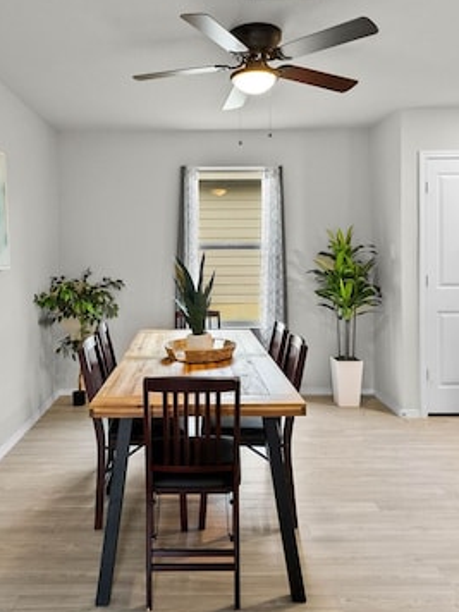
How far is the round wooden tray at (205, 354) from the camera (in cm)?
302.0
